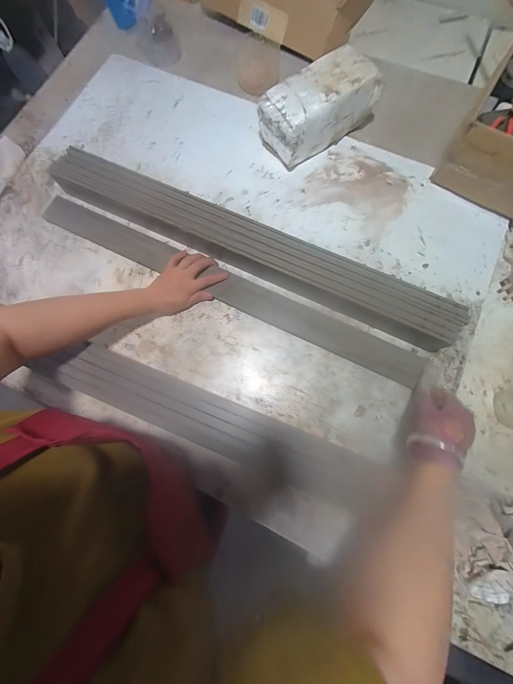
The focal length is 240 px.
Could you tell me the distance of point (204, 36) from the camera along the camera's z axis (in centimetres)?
71.2

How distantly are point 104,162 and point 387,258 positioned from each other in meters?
0.633

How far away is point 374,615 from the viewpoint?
8.73 inches

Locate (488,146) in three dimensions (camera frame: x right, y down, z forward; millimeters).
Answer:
(432, -364, 439)

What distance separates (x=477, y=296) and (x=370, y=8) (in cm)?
89.2

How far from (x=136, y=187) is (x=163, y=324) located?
28.5 cm

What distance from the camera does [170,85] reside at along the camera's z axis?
2.097 feet

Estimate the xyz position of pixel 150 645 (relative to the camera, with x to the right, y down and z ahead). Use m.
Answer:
(-0.063, 0.181, 0.141)

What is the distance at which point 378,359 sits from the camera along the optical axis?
447 mm

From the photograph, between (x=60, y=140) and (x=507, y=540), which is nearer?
(x=507, y=540)

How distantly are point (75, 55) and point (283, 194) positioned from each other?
82.1cm

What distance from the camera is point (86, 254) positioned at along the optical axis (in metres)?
0.523

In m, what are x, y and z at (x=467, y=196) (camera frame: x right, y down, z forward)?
(0.472, -0.325, 0.525)

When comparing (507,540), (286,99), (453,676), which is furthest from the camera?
(453,676)

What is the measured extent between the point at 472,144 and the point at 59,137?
3.102ft

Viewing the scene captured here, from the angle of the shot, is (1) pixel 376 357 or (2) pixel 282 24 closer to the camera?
(1) pixel 376 357

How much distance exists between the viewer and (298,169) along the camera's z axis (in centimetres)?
56.0

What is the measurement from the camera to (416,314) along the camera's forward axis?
1.348ft

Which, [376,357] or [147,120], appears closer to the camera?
[376,357]

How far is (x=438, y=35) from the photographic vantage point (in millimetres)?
643

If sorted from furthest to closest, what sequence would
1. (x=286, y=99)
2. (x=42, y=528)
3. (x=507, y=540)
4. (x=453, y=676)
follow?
(x=453, y=676), (x=286, y=99), (x=507, y=540), (x=42, y=528)

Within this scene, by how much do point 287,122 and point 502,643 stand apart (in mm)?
980

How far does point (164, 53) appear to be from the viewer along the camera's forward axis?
0.653 metres
